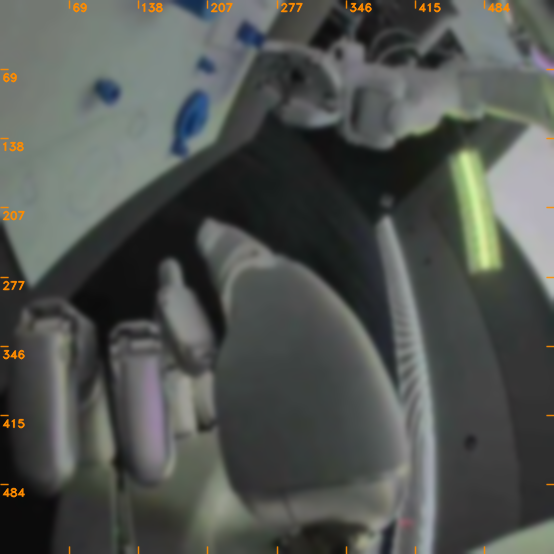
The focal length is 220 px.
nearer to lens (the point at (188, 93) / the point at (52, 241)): The point at (52, 241).
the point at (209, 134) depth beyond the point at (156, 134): 15.7cm.
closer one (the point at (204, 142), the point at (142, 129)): The point at (142, 129).
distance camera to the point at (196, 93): 22.4cm.
